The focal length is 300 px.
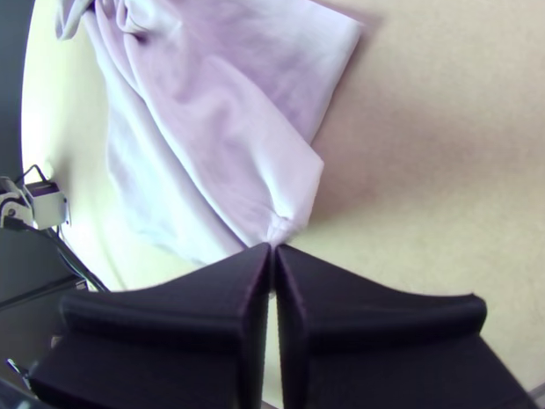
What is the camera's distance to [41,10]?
369 millimetres

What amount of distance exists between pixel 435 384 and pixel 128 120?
0.886 ft

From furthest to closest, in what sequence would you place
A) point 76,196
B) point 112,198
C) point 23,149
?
point 23,149 > point 76,196 > point 112,198

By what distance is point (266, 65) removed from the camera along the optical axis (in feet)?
0.562

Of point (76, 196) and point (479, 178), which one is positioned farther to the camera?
point (76, 196)

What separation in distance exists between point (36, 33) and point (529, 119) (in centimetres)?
73.4

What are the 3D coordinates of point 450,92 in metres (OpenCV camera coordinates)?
(0.096, -0.057, 0.133)

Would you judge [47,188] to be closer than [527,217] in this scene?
No

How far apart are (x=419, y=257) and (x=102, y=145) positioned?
329 mm

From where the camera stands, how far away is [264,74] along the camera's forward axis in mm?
173

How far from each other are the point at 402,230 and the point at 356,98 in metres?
0.082

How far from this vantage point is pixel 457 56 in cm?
12.5

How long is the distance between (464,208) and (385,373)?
0.144 meters

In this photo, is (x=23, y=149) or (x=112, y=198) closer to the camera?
(x=112, y=198)

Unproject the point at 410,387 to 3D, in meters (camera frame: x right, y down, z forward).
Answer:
(0.019, 0.026, 0.033)

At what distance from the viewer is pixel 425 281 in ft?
0.546

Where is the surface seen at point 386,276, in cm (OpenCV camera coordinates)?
(7.2, 4.7, 17.9)

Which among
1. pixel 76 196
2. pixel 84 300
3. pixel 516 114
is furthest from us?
pixel 76 196

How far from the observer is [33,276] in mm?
1034

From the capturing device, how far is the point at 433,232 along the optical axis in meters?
0.157

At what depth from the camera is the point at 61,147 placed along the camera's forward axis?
0.372 m

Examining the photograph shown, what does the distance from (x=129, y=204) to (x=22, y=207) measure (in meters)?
0.262

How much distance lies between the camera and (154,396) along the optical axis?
0.103ft
